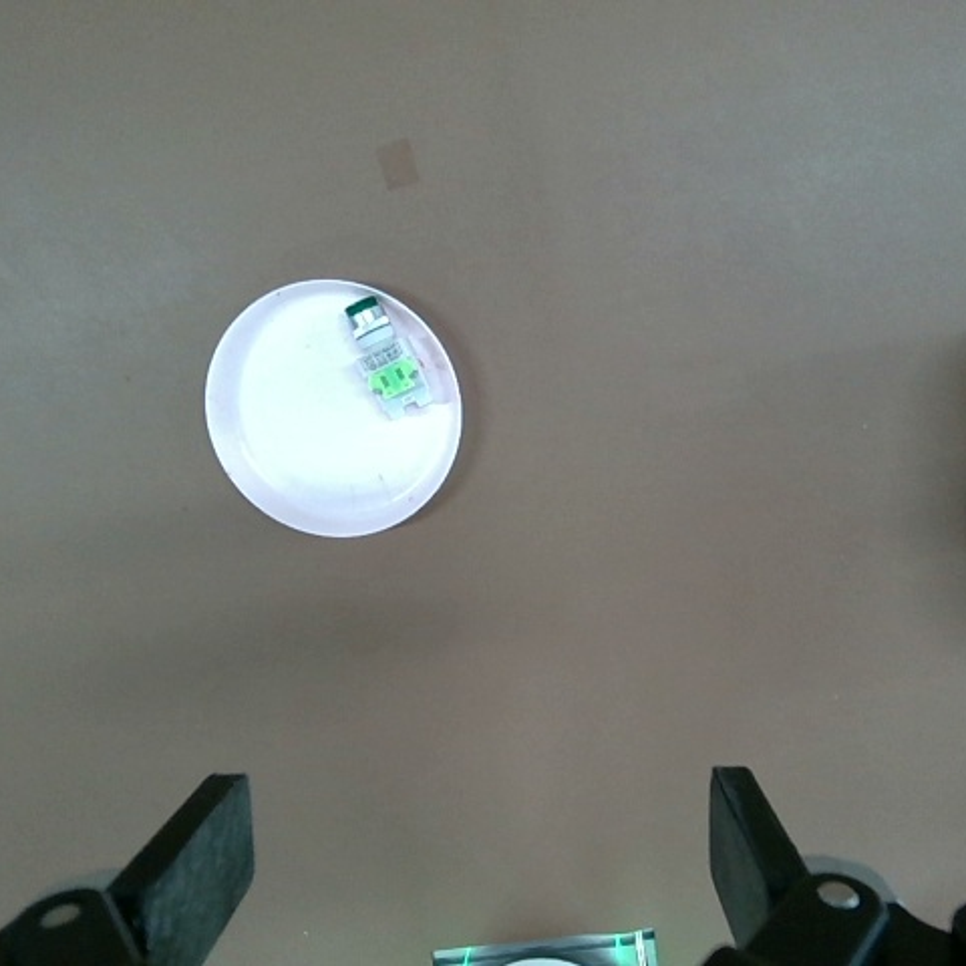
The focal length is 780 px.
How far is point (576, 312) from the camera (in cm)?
55.3
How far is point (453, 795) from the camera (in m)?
0.644
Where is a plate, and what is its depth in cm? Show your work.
Position in the image: (308, 443)
Edge pixels: (334, 280), (334, 536)
Span in pixels = 536 - 280 = 256 px
True span ≈ 18.5 cm
Distance = focal length * true span / span in pixels = 780 * 18.5 / 256 = 56.4 cm
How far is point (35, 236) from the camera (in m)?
0.550
